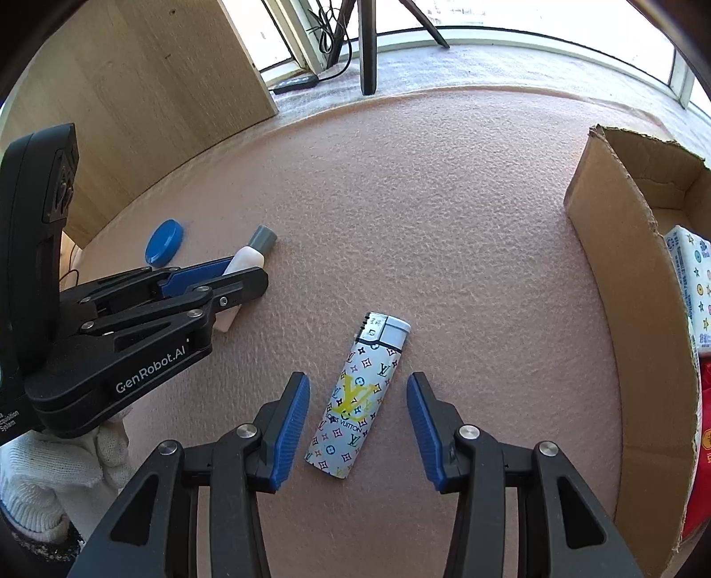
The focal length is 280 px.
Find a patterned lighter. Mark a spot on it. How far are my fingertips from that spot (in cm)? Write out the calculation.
Where the fingertips would meet: at (359, 384), depth ≈ 12.9 cm
Patterned lighter: at (356, 396), depth ≈ 12.1 cm
Forward = object depth - fingertip depth = 12.1 - 12.9 = -0.8 cm
Right of the fingertips ≈ -0.2 cm
Down from the fingertips ≈ 0.4 cm
Total distance = sqrt(forward^2 + right^2 + down^2) = sqrt((-0.8)^2 + (-0.2)^2 + 0.4^2) = 0.9 cm
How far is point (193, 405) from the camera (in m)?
0.155
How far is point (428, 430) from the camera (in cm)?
8.2
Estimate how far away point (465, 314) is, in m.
0.130
